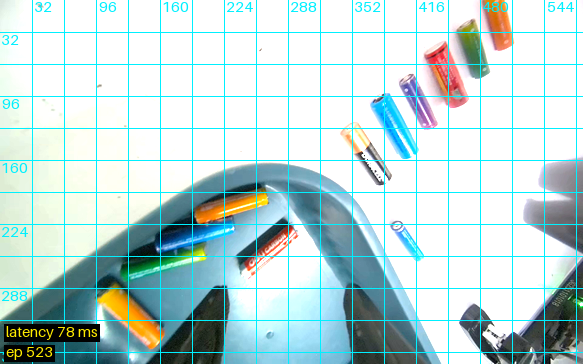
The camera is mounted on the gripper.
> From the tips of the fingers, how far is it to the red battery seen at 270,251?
4.1 cm
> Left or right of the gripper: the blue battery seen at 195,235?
left
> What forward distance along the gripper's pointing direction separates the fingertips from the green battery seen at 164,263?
2.1 cm
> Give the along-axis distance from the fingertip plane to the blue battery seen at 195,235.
3.0 cm
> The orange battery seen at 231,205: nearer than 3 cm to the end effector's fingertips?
no
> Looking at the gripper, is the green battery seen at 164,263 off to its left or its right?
left
